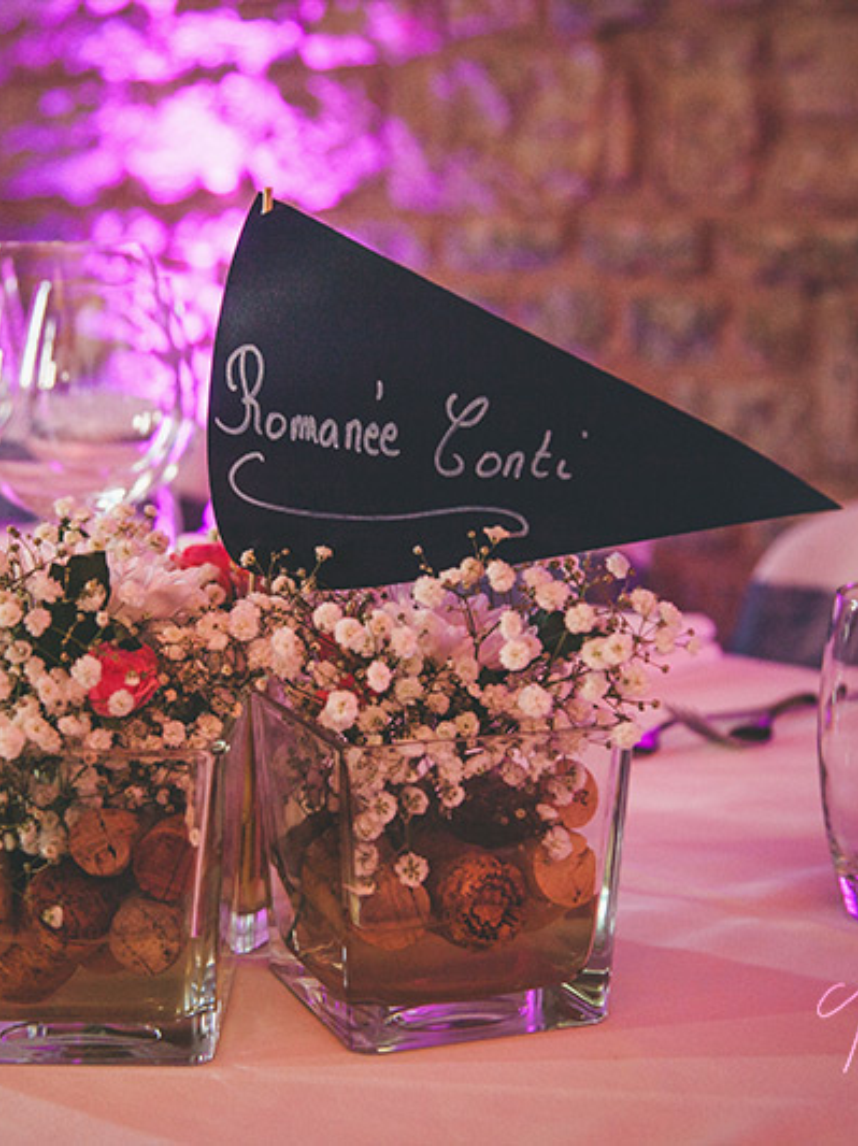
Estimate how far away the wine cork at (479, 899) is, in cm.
67.9
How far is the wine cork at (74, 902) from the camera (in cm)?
67.5
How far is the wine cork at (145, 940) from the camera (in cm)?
67.8
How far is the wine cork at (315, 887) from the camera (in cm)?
70.5
